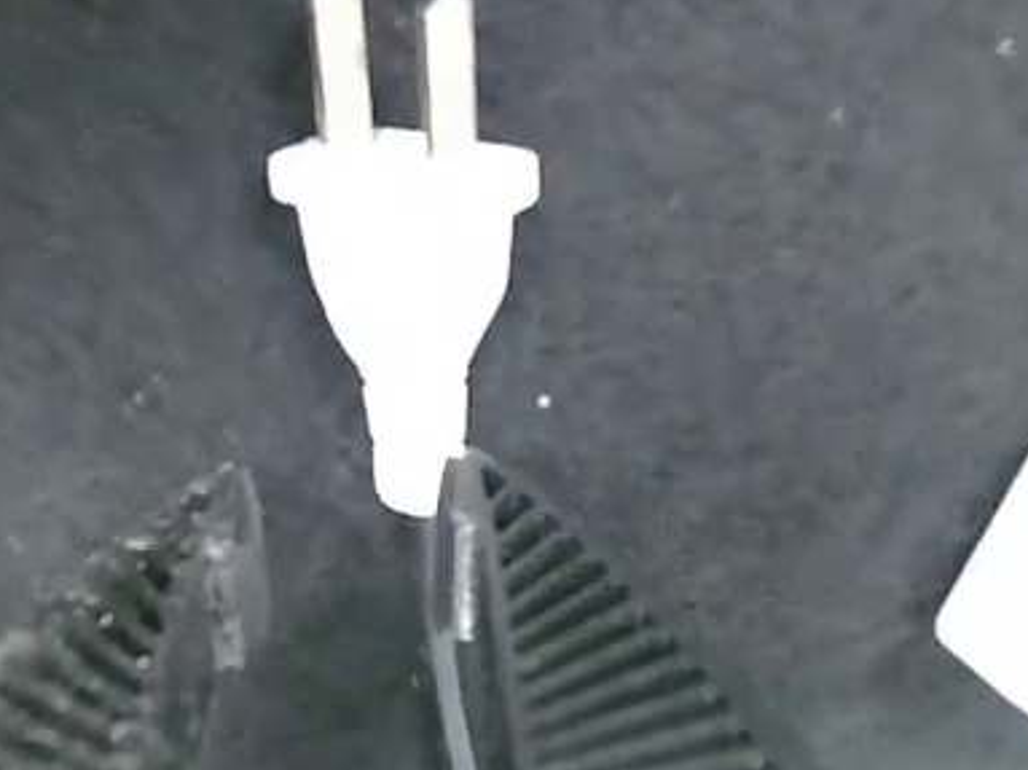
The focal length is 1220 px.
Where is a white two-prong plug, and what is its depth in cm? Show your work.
Pixel: (406, 258)
Edges: (296, 215), (509, 273)
Apparent span = sqrt((509 - 296)^2 + (273 - 215)^2) = 221 px
True span ≈ 2.3 cm
Distance = focal length * true span / apparent span = 1220 * 2.3 / 221 = 12.7 cm
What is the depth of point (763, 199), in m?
0.133
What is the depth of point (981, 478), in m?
0.148
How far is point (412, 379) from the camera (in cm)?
12.8
